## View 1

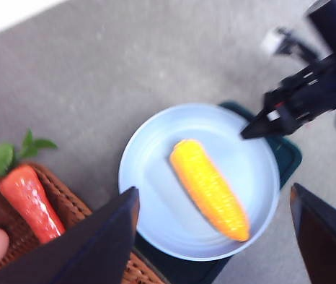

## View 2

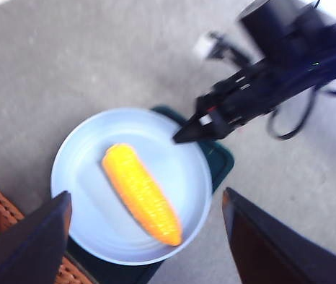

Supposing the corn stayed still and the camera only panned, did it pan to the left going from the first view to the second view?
No
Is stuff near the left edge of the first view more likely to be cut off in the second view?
Yes
